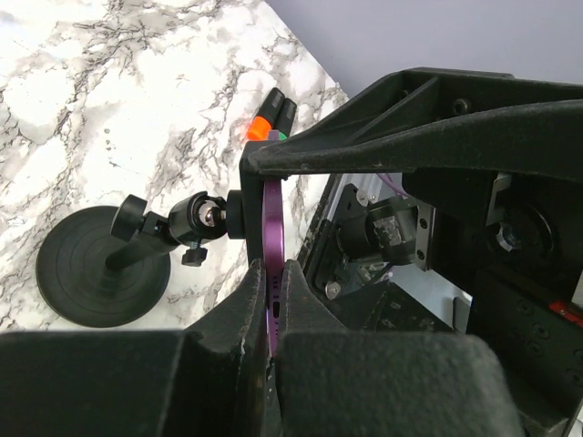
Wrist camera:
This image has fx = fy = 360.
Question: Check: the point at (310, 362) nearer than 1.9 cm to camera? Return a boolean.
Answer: False

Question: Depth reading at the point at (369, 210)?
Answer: 47.1 cm.

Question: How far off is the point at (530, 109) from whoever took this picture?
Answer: 9.5 cm.

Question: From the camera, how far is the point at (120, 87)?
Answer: 38.3 cm.

